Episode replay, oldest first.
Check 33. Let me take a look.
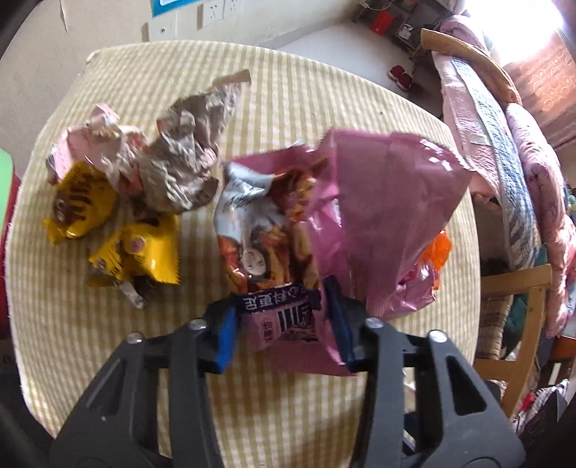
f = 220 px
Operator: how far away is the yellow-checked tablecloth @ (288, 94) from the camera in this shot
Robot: 18.4 cm
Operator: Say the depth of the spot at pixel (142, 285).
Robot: 10.1 cm
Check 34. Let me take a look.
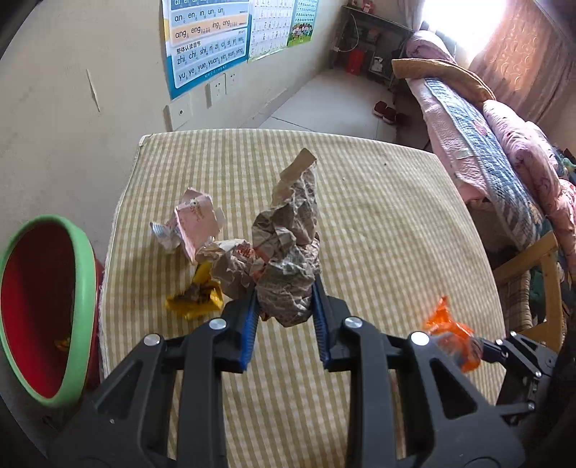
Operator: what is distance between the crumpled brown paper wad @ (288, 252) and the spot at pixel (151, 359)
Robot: 7.5 cm
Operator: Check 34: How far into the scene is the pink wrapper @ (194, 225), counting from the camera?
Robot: 18.2 cm
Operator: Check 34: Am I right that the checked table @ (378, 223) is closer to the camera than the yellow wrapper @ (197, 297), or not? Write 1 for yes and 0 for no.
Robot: 0
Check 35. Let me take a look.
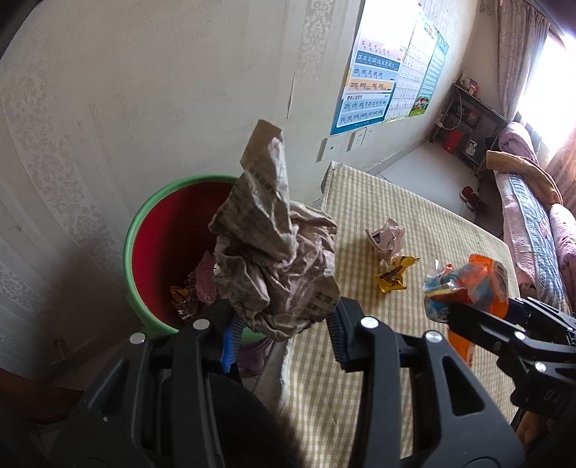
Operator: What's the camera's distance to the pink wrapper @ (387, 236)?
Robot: 28.1 cm
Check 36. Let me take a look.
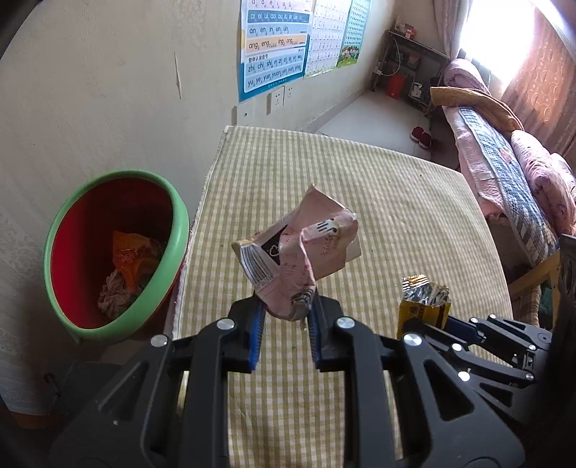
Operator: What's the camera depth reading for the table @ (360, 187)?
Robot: 32.3 cm
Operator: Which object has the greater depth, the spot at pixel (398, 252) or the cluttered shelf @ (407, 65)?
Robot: the cluttered shelf @ (407, 65)
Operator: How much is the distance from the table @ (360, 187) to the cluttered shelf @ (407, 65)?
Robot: 237.6 cm
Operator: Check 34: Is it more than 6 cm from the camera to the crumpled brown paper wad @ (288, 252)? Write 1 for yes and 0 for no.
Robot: 1
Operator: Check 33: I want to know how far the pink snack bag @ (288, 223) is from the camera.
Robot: 9.5 cm
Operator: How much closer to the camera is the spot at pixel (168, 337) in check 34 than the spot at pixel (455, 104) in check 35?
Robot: 137.0 cm
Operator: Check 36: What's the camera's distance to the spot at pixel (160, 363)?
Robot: 5.3 cm
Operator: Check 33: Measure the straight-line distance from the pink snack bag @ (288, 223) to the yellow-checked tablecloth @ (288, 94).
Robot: 15.3 cm
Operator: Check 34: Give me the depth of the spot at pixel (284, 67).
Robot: 95.9 cm
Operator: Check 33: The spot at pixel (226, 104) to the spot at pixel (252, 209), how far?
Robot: 5.5 cm
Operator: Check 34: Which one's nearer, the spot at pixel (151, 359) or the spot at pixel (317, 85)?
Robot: the spot at pixel (151, 359)
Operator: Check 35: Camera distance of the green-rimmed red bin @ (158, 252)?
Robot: 30.8 cm
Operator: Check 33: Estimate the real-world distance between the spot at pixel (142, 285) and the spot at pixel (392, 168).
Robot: 14.0 cm
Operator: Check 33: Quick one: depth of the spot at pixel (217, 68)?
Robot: 17.2 cm
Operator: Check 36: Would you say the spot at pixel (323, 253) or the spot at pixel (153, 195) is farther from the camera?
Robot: the spot at pixel (153, 195)
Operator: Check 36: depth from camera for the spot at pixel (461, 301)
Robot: 22.9 cm
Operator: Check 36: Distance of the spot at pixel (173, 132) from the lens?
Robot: 42.9 cm
